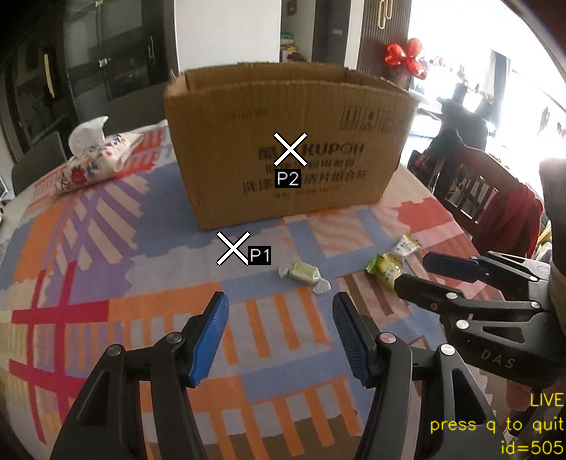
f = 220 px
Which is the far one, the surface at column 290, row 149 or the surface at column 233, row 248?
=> the surface at column 233, row 248
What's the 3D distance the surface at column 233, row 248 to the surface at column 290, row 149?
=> approx. 4 inches
